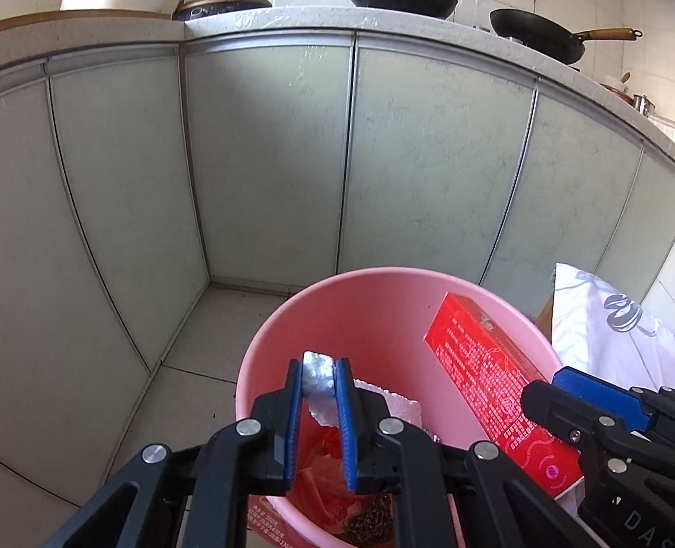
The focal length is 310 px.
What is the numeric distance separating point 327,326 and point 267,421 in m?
0.165

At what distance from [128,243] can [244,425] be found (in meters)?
0.561

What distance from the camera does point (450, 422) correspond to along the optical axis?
0.971 feet

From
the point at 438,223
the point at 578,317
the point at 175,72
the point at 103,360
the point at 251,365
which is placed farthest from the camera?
the point at 438,223

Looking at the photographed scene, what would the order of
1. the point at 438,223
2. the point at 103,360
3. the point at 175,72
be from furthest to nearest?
1. the point at 438,223
2. the point at 175,72
3. the point at 103,360

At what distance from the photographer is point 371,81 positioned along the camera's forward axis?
21.01 inches

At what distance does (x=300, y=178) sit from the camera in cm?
67.9

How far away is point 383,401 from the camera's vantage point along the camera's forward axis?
95mm

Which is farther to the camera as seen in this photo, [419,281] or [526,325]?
[419,281]

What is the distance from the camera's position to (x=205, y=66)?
52.2 centimetres

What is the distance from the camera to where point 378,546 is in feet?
0.674

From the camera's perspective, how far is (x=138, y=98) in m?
0.421

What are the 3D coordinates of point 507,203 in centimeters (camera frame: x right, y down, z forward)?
(40.8, -17.2, 65.0)

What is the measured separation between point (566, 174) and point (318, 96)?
604 mm

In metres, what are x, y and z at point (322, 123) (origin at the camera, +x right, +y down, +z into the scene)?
(-0.029, -0.318, 0.599)

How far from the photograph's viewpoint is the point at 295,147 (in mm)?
636

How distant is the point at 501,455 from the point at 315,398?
7.7 centimetres

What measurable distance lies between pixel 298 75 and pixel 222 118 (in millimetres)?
198

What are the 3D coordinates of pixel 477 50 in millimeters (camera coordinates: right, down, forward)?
(284, -448, 448)

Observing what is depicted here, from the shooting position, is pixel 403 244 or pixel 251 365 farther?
pixel 403 244

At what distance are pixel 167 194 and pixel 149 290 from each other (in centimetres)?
21.7

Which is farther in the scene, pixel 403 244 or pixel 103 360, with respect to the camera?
pixel 403 244

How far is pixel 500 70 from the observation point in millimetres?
471
